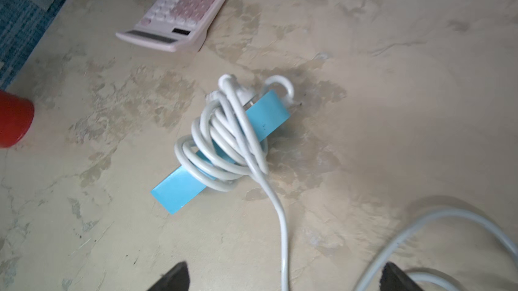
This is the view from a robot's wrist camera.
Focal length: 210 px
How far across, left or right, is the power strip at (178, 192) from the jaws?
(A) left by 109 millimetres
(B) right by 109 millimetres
A

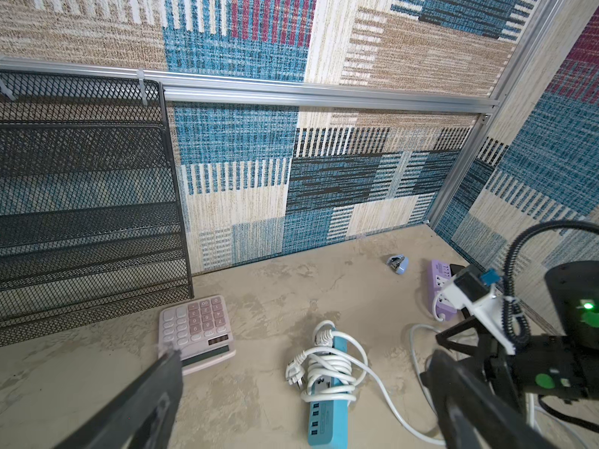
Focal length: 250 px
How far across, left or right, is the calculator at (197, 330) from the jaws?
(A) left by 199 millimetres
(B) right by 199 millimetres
A

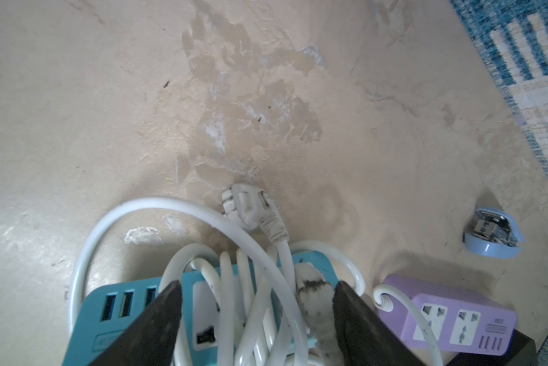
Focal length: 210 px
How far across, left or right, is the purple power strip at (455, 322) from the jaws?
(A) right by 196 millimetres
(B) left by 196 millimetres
A

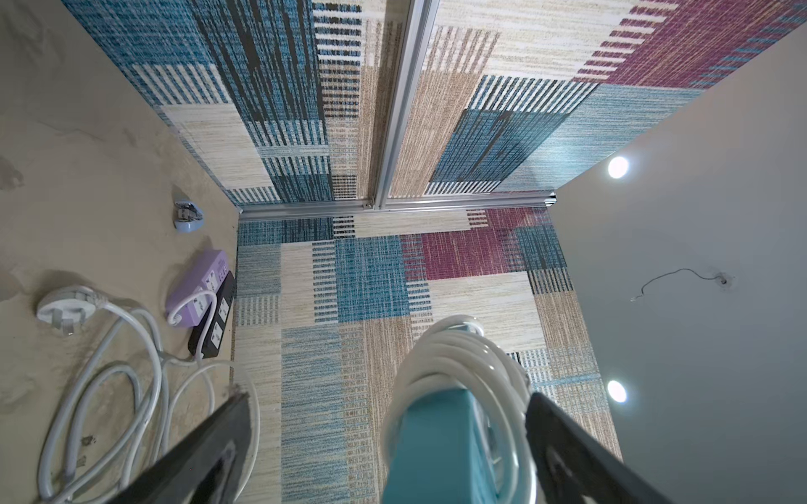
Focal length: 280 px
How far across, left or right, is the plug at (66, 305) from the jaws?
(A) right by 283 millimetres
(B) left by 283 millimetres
B

